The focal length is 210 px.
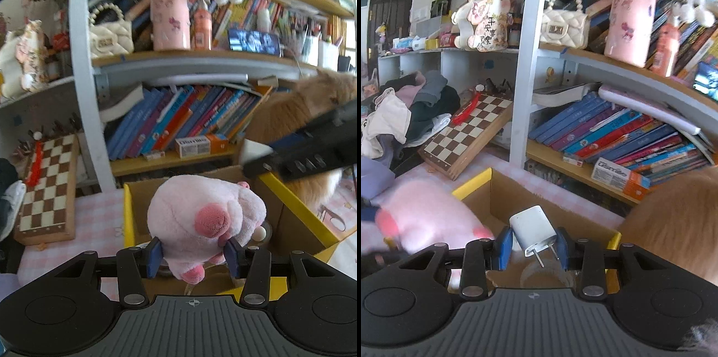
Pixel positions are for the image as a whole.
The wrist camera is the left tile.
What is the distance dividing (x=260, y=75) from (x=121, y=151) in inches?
21.70

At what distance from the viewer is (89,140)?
0.449 metres

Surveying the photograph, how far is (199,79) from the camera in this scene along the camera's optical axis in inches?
16.30

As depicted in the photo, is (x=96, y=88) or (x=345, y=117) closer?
(x=345, y=117)

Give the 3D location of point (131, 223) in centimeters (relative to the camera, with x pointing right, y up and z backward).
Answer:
(-6.4, -5.9, -26.7)

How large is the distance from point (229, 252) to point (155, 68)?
665mm

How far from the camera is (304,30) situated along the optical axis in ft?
1.295

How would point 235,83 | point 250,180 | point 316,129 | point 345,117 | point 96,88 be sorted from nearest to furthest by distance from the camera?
1. point 345,117
2. point 316,129
3. point 250,180
4. point 235,83
5. point 96,88

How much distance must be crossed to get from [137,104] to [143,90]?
0.041 m

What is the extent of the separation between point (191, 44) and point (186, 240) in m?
0.476

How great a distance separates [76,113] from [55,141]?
0.661 ft

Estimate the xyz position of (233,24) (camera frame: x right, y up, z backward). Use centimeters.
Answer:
(14.3, 44.3, -44.6)

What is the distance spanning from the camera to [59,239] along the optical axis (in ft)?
1.172

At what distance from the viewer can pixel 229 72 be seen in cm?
62.7

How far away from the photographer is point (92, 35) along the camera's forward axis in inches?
13.63

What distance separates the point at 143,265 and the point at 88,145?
429mm

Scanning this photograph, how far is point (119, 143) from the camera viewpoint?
0.558m

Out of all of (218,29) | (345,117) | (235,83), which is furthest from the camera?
(235,83)

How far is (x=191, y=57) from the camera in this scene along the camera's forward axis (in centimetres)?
49.8

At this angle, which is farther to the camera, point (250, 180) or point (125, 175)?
point (125, 175)

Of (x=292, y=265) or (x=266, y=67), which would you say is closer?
(x=292, y=265)

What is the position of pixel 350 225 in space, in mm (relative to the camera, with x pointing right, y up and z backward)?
(377, -99, -327)

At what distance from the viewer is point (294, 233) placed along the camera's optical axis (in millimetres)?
257
